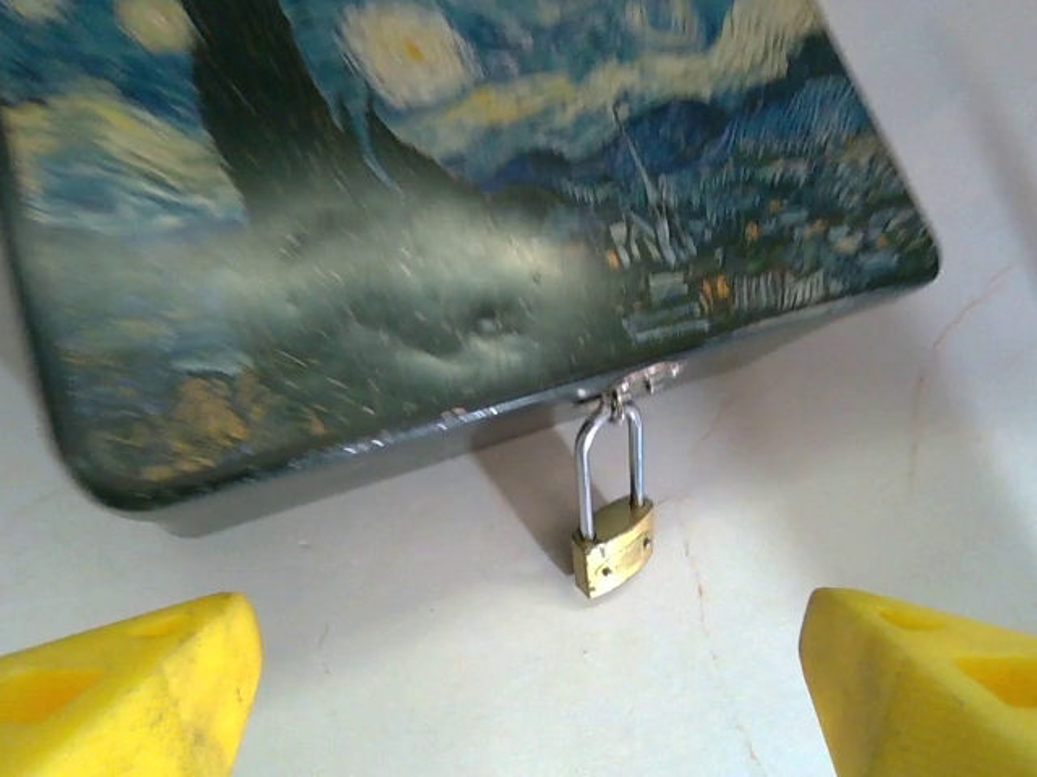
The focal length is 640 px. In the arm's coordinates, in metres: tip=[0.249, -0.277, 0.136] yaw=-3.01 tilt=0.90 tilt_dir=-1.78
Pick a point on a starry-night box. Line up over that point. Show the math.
Starry-night box: at (405, 211)
Where the gripper would land: (385, 624)
Error right in the image ≈ -0.018 m (as if seen from straight overhead; perspective puts the point's pixel right of the landing spot)
Error up in the image ≈ 0.085 m
Image right, in the arm's axes = (cos(yaw), sin(yaw)) = (cos(-3.01), sin(-3.01)) = (-0.991, -0.131)
Image up, in the arm's axes = (-sin(yaw), cos(yaw)) = (0.131, -0.991)
Move = error right × image right + error up × image up = -0.018 × (-0.991, -0.131) + 0.085 × (0.131, -0.991) = (0.029, -0.082) m
Target = tip + move = (0.249, -0.277) + (0.029, -0.082) = (0.278, -0.359) m
Length of the move = √(0.029² + (-0.082)²) = 0.087 m
Already lined up (within 0.02 m)? 0.087 ≥ 0.02, so no
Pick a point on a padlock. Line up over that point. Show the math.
Padlock: at (614, 547)
Where the gripper would land: (385, 624)
Error right in the image ≈ 0.067 m
Error up in the image ≈ 0.022 m
Image right, in the arm's axes = (cos(yaw), sin(yaw)) = (cos(-3.01), sin(-3.01)) = (-0.991, -0.131)
Image up, in the arm's axes = (-sin(yaw), cos(yaw)) = (0.131, -0.991)
Move = error right × image right + error up × image up = 0.067 × (-0.991, -0.131) + 0.022 × (0.131, -0.991) = (-0.064, -0.031) m
Target = tip + move = (0.249, -0.277) + (-0.064, -0.031) = (0.185, -0.308) m
Length of the move = √((-0.064)² + (-0.031)²) = 0.071 m
Already lined up (within 0.02 m)? 0.071 ≥ 0.02, so no
